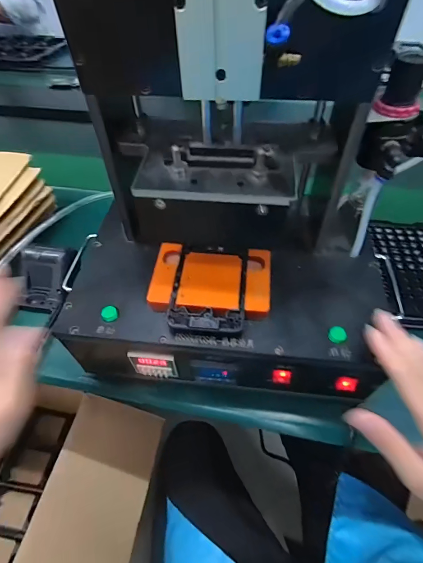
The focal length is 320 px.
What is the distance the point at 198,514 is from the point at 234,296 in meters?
0.404

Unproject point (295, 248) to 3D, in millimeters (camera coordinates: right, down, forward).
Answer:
(94, -37, 362)

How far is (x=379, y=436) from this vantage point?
24.5 centimetres

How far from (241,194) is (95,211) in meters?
0.413

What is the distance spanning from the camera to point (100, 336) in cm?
30.9

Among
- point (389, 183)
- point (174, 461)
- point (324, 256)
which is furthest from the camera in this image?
point (389, 183)

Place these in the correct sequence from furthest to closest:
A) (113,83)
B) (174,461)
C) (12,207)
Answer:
(174,461), (12,207), (113,83)

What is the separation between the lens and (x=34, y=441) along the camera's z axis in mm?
738

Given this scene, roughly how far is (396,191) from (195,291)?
1370 millimetres

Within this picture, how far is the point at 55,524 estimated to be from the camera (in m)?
0.503

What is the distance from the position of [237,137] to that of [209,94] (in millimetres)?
40

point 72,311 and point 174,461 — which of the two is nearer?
point 72,311

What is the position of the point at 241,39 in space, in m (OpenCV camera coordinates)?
(0.018, -0.151, 0.200)

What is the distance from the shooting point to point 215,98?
232mm

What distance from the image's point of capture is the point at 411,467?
23.1 cm

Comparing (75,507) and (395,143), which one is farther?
(75,507)

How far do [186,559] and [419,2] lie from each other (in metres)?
2.058

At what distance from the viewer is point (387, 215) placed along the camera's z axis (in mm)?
1463

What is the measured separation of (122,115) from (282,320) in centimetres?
23.9

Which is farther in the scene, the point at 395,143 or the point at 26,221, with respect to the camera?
the point at 26,221

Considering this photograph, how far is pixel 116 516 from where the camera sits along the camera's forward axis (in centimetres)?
53.8

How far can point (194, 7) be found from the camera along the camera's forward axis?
0.191 m

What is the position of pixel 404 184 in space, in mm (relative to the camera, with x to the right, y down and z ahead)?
(786, -393, 1310)
